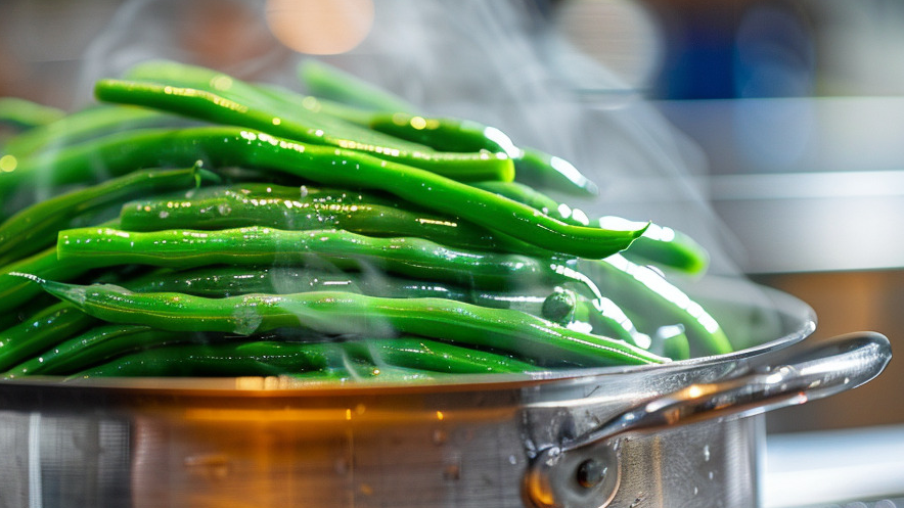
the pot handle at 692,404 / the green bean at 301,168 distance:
104 millimetres
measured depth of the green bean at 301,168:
393 millimetres
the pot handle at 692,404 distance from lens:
334 millimetres
